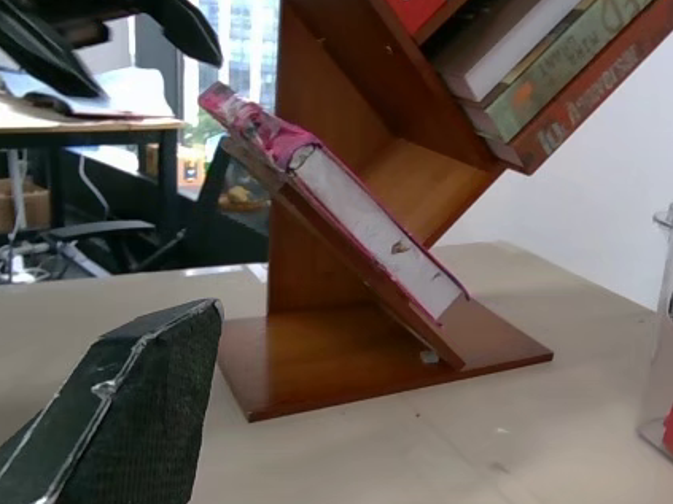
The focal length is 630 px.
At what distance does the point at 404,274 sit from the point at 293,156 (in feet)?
0.375

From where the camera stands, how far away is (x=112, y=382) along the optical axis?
7.2 centimetres

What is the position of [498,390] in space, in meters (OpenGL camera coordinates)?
(0.140, -0.119, -0.524)

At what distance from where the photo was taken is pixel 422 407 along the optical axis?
49.9 cm

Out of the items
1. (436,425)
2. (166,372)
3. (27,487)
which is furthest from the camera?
(436,425)

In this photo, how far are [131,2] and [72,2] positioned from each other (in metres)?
0.044

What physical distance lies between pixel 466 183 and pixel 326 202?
17.9 centimetres

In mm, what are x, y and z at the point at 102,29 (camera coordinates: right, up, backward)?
(-151, 145, -415)

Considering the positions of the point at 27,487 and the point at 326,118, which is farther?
the point at 326,118

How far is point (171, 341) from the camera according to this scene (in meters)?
0.087

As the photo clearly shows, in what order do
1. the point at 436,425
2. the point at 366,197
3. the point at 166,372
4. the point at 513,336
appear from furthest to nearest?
1. the point at 513,336
2. the point at 436,425
3. the point at 366,197
4. the point at 166,372

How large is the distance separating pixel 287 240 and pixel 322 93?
150mm

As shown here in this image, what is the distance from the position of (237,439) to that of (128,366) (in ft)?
1.315

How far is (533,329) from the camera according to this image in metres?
0.639

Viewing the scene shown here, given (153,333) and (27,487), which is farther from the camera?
(153,333)

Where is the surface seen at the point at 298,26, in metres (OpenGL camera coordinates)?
(-0.034, 0.208, -0.575)

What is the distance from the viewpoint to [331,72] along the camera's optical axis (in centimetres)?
60.1

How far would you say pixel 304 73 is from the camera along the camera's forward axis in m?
0.593

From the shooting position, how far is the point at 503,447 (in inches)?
17.69

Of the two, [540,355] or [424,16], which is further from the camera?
[540,355]

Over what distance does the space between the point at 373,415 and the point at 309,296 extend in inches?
7.71

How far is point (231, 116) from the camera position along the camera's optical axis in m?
0.447

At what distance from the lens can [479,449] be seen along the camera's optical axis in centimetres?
44.7
